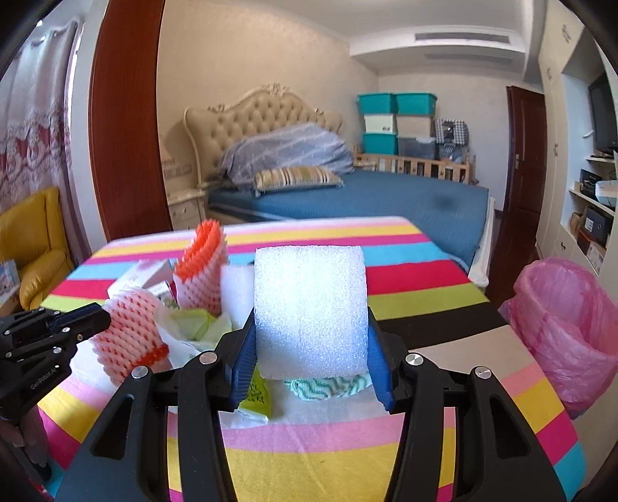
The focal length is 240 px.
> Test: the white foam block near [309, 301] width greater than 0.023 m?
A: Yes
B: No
A
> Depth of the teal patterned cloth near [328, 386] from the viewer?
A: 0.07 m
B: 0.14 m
B
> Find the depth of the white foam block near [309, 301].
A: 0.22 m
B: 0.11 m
B
